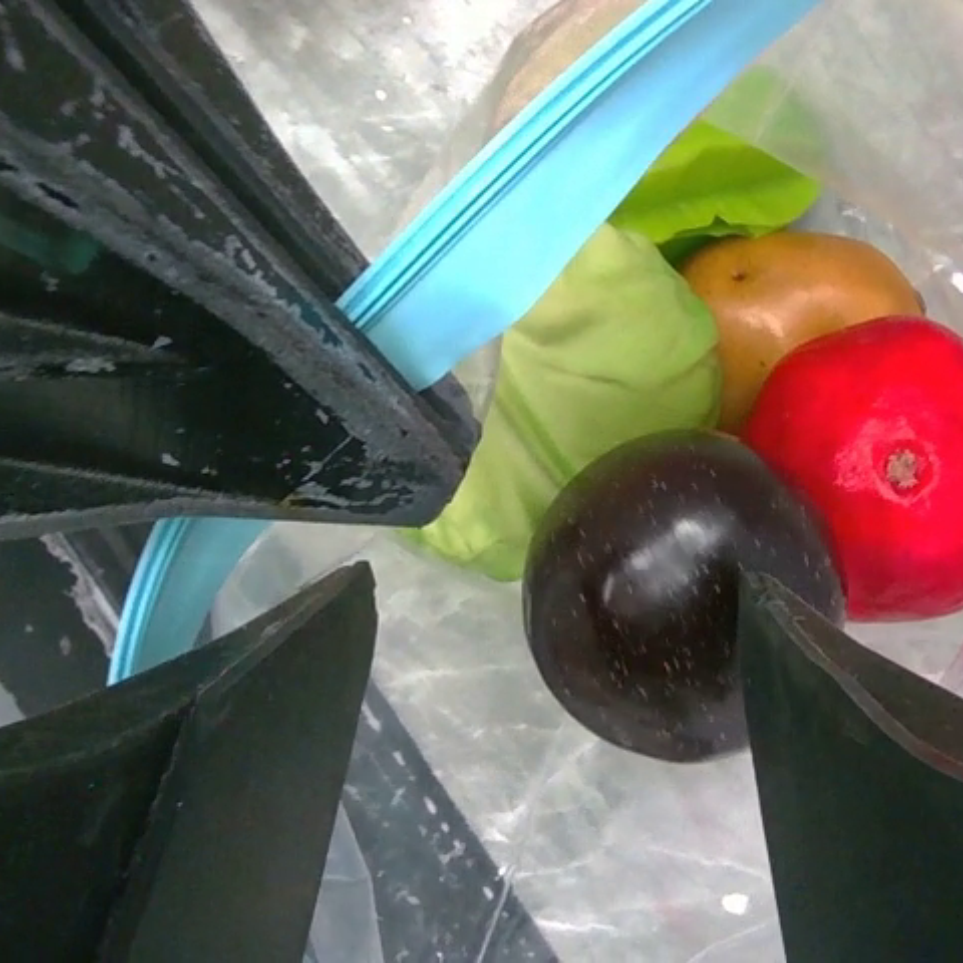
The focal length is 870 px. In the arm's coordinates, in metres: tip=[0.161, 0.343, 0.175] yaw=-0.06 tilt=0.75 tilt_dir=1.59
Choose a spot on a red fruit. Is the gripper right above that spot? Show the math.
Red fruit: at (889, 426)
Going straight down, the gripper lands at: (557, 571)
Gap right in the image ≈ 0.068 m
Gap up in the image ≈ 0.025 m
Image right, in the arm's axes = (cos(yaw), sin(yaw)) = (cos(-0.06), sin(-0.06)) = (0.998, -0.060)
Image up, in the arm's axes = (-sin(yaw), cos(yaw)) = (0.060, 0.998)
Move = gap right * image right + gap up * image up = 0.068 * (0.998, -0.060) + 0.025 * (0.060, 0.998) = (0.069, 0.021) m
New position = tip + move = (0.161, 0.343) + (0.069, 0.021) = (0.230, 0.364) m
Distance to move = sqrt(0.069^2 + 0.021^2) = 0.072 m
Lined up (within 0.02 m)? 0.072 >= 0.02, so no
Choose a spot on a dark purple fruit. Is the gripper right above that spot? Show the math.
Dark purple fruit: at (677, 512)
Going straight down, the gripper lands at: (557, 571)
Gap right in the image ≈ 0.021 m
Gap up in the image ≈ 0.011 m
Image right, in the arm's axes = (cos(yaw), sin(yaw)) = (cos(-0.06), sin(-0.06)) = (0.998, -0.060)
Image up, in the arm's axes = (-sin(yaw), cos(yaw)) = (0.060, 0.998)
Move = gap right * image right + gap up * image up = 0.021 * (0.998, -0.060) + 0.011 * (0.060, 0.998) = (0.022, 0.010) m
New position = tip + move = (0.161, 0.343) + (0.022, 0.010) = (0.183, 0.353) m
Distance to move = sqrt(0.022^2 + 0.010^2) = 0.024 m
Lined up (within 0.02 m)? 0.024 >= 0.02, so no
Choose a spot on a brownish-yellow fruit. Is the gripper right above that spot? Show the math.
Brownish-yellow fruit: at (789, 285)
Going straight down, the gripper lands at: (557, 571)
Gap right in the image ≈ 0.054 m
Gap up in the image ≈ 0.060 m
Image right, in the arm's axes = (cos(yaw), sin(yaw)) = (cos(-0.06), sin(-0.06)) = (0.998, -0.060)
Image up, in the arm's axes = (-sin(yaw), cos(yaw)) = (0.060, 0.998)
Move = gap right * image right + gap up * image up = 0.054 * (0.998, -0.060) + 0.060 * (0.060, 0.998) = (0.057, 0.057) m
New position = tip + move = (0.161, 0.343) + (0.057, 0.057) = (0.218, 0.400) m
Distance to move = sqrt(0.057^2 + 0.057^2) = 0.081 m
Lined up (within 0.02 m)? 0.081 >= 0.02, so no
